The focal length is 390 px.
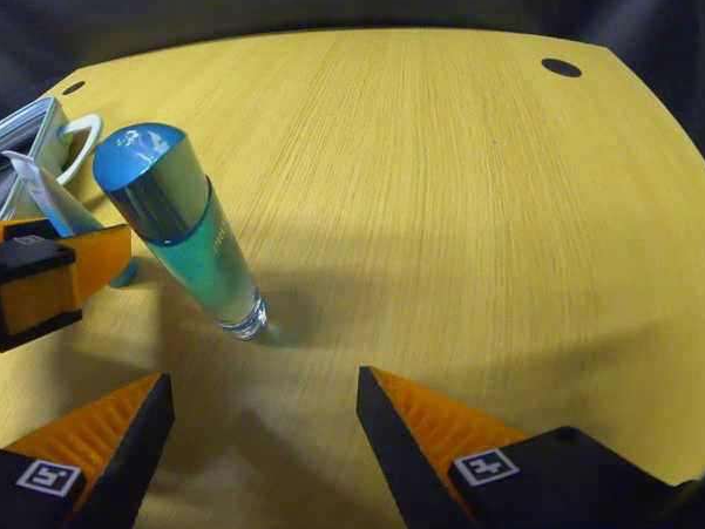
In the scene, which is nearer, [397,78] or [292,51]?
[397,78]

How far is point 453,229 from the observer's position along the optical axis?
261mm

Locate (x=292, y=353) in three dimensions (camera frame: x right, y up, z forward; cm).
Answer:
(-3.3, -6.0, 21.6)

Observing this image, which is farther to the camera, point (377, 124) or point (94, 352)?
point (377, 124)

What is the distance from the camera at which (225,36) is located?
538 millimetres

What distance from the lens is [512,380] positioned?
0.639 feet

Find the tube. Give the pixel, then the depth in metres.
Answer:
(45,195), 0.163 metres

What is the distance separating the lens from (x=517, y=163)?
29.3 cm

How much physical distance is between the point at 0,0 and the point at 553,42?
3.830ft

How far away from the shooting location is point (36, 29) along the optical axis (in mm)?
465

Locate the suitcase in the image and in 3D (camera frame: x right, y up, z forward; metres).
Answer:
[14, 135], at (-0.458, 0.196, 0.336)

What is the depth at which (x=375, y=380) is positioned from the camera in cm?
15.1

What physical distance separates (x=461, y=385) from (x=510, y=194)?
0.547 ft

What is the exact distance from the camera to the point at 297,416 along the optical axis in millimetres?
192

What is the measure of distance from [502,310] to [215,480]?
199mm

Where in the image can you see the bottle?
(184, 234)

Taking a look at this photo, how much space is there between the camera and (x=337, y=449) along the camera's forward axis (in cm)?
18.0

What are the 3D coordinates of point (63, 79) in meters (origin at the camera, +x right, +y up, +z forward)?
(-0.683, 0.512, 0.614)

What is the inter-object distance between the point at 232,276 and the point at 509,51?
1.708ft
